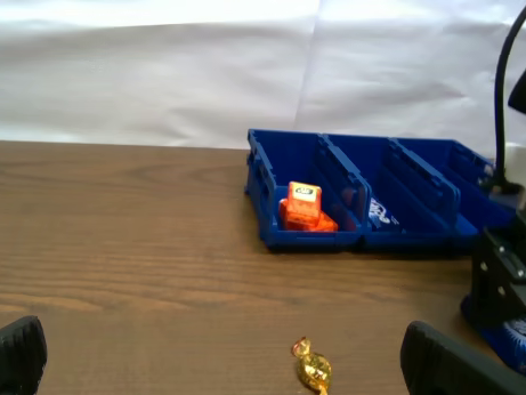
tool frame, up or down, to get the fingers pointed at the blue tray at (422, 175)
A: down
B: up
A
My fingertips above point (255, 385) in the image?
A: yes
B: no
A
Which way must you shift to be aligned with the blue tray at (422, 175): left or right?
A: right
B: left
A
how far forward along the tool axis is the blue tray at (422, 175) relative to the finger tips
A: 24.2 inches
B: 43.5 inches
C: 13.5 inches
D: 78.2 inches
C
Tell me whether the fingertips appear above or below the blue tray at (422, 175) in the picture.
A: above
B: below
B
